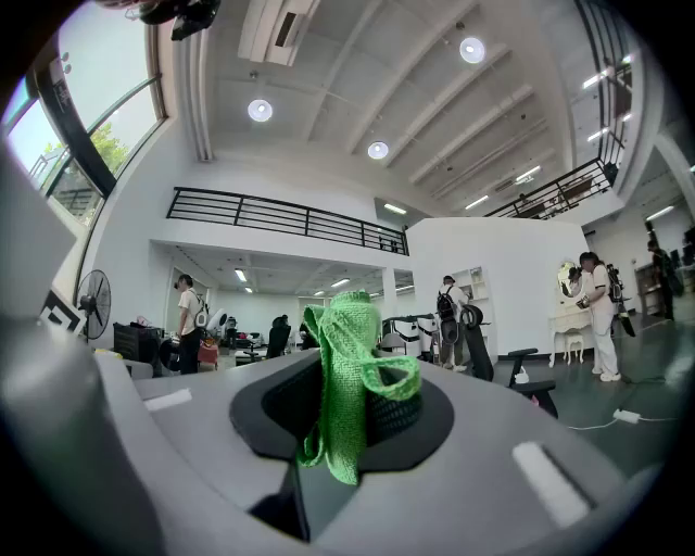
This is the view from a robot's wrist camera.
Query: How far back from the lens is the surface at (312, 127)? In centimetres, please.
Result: 367.9 centimetres
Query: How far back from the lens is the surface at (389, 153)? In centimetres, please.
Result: 488.7 centimetres
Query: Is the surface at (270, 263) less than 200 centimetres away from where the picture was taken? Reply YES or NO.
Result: NO
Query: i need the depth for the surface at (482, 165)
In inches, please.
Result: 171.1 inches
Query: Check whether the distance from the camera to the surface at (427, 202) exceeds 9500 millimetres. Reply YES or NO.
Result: NO
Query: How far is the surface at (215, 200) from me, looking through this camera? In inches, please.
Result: 110.6 inches
